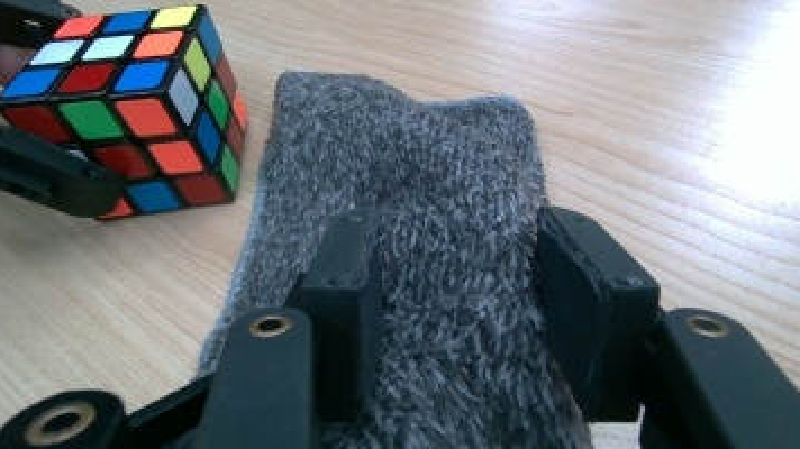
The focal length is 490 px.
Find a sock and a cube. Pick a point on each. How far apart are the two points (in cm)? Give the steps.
Sock: pixel (416, 171), depth: about 16.0 cm
Cube: pixel (122, 104), depth: about 15.4 cm
Difference in the image plane: about 9.6 cm
Depth difference = 16.0 - 15.4 = 0.6 cm
Distance = sqrt(difference in the image plane^2 + depth difference^2) = sqrt(9.6^2 + 0.6^2) = 9.6 cm
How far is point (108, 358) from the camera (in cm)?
15.3
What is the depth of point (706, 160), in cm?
19.6
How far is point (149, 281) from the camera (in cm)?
17.2
